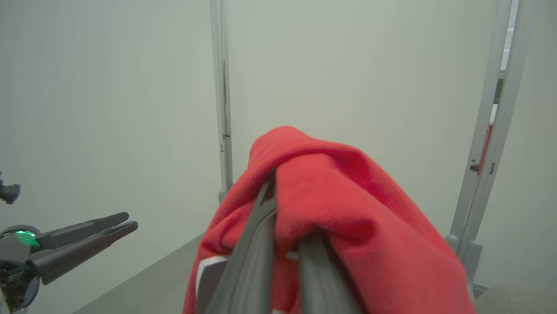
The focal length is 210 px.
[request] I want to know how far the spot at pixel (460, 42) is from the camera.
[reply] I'd say 58.3 cm.
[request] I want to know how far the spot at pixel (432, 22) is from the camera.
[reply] I'd say 60.6 cm.
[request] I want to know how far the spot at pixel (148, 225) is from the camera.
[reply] I'd say 72.3 cm.
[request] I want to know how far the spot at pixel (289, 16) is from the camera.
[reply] I'd say 79.1 cm.
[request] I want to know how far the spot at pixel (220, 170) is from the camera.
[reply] I'd say 99.3 cm.
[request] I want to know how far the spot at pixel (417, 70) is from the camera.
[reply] I'd say 64.9 cm.
